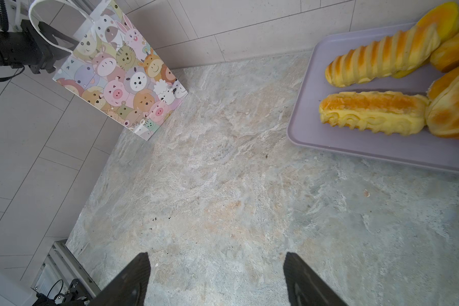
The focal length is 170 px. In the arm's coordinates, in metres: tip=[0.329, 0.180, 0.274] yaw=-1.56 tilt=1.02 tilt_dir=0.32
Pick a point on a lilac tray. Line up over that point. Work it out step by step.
Lilac tray: pixel (350, 148)
Where the gripper would land: (279, 261)
Error right in the image ≈ 0.154 m
Error up in the image ≈ 0.167 m
Image right, in the arm's axes = (cos(yaw), sin(yaw)) = (cos(-1.56), sin(-1.56)) = (0.011, -1.000)
Image up, in the arm's axes = (-sin(yaw), cos(yaw)) = (1.000, 0.011)
Move = error right × image right + error up × image up = 0.154 × (0.011, -1.000) + 0.167 × (1.000, 0.011) = (0.169, -0.152) m
Target = tip + move = (0.329, 0.180) + (0.169, -0.152) = (0.498, 0.028) m
Distance to move = √(0.169² + (-0.152)²) = 0.227 m
Already lined up (within 0.02 m)? 0.227 ≥ 0.02, so no
